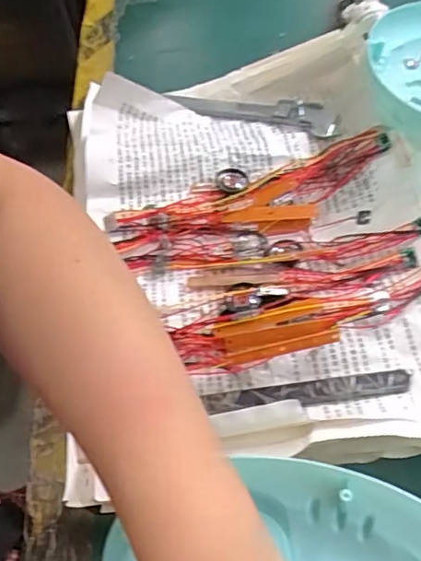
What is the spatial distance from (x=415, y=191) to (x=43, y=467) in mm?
349

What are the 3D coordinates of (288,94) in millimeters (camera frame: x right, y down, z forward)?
(76, -177, 542)

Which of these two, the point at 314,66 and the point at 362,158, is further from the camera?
the point at 314,66

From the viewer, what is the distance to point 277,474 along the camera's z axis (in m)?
0.287

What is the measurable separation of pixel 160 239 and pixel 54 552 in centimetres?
23.9

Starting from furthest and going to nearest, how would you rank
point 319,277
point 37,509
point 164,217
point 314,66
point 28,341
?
1. point 314,66
2. point 164,217
3. point 319,277
4. point 37,509
5. point 28,341

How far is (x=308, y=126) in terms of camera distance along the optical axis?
0.518 metres

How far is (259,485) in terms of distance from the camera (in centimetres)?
29.0

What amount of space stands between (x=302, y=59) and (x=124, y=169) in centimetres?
20.2

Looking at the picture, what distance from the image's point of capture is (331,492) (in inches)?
11.25

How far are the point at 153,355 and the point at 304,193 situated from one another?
0.907 ft

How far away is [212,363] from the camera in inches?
15.42

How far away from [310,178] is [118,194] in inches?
6.47

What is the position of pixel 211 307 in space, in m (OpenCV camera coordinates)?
(0.001, 0.020, 0.412)

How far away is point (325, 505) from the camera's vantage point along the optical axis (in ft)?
0.942

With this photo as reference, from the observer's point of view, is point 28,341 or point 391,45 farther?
point 391,45

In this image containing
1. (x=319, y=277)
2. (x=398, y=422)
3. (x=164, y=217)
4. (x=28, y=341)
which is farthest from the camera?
(x=164, y=217)

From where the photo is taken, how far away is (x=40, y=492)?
36.8 cm

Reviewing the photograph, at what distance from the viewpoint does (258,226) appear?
457 mm

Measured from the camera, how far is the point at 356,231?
0.439 meters

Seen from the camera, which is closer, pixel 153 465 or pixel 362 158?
pixel 153 465

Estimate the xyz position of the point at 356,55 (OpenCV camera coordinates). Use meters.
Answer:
(0.135, -0.206, 0.522)

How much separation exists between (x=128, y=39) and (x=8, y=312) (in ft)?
2.060
